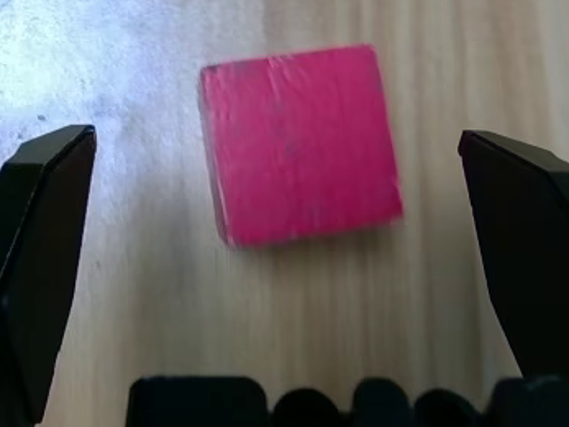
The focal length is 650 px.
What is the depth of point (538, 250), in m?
0.100
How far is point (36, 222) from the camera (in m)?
0.093
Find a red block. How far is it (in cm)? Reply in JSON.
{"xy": [302, 145], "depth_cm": 14.2}
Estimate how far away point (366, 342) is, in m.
0.167
